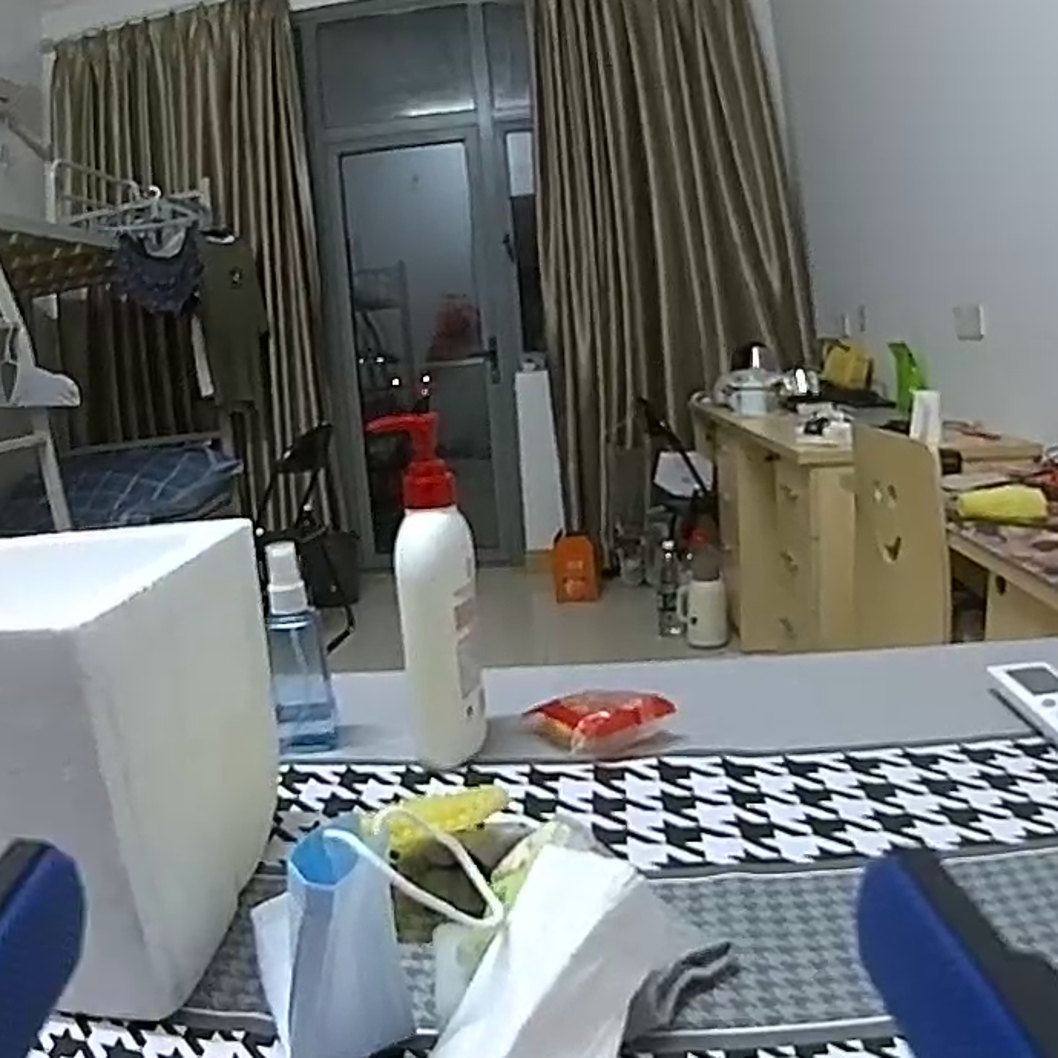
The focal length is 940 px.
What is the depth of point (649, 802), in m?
0.469
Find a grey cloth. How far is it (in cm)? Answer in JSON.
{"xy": [681, 980], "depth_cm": 31.2}
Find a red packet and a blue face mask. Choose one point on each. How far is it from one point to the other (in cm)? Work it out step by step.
Red packet: at (603, 718), depth ≈ 52.6 cm
Blue face mask: at (338, 963), depth ≈ 26.7 cm
Difference across the image ≈ 12.2 cm
Depth difference = 52.6 - 26.7 = 25.9 cm
Total distance = √(difference across the image² + depth difference²) = √(12.2² + 25.9²) = 28.6 cm
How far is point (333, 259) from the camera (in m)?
3.963
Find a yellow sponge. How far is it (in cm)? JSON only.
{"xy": [450, 813], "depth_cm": 36.0}
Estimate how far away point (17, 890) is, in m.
0.093
